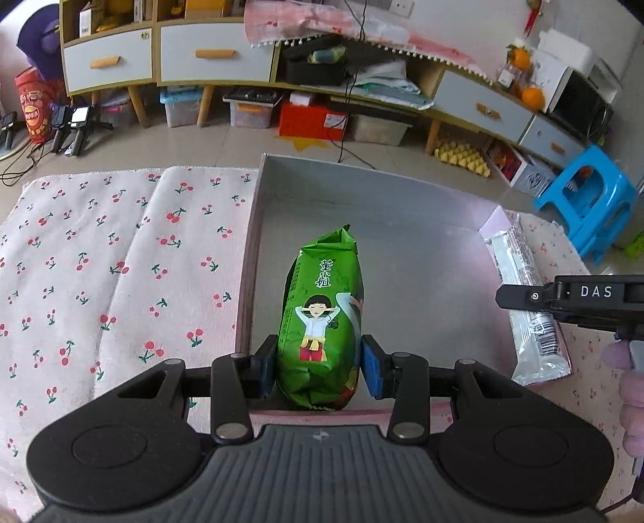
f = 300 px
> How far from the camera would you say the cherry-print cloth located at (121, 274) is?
19 centimetres
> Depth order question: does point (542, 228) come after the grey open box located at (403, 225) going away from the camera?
yes
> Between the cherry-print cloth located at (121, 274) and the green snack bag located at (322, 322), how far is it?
16 centimetres
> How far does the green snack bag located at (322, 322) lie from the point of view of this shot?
13 centimetres
